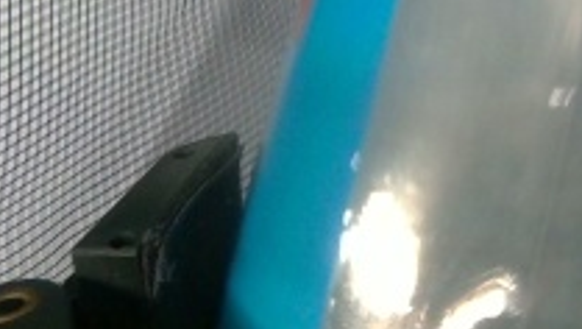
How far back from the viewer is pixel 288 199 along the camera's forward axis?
0.234ft

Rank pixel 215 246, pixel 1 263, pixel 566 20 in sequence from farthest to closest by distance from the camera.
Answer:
pixel 1 263 > pixel 215 246 > pixel 566 20

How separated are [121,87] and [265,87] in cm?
5.6

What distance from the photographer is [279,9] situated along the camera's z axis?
224mm

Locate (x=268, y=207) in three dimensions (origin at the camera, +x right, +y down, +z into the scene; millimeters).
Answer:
(-2, 5, 73)

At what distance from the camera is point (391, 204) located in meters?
0.065

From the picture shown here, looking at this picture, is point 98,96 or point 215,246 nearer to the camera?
point 215,246

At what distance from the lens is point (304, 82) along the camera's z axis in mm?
72

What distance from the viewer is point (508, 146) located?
0.063m

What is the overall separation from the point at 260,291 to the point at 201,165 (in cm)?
2.3

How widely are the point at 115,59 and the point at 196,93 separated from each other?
37mm

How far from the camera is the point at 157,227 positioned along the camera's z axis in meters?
0.076

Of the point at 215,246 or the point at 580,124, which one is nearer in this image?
the point at 580,124

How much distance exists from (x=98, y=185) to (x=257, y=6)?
0.085 m

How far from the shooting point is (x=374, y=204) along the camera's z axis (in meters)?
0.066

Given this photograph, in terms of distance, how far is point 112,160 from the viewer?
22.2 centimetres

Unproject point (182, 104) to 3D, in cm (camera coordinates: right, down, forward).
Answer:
(-3.7, -2.1, 22.2)

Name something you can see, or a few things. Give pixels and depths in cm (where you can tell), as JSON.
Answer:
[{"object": "roll", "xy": [488, 165], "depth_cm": 6.3}, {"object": "basket mesh", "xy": [1, 68]}]
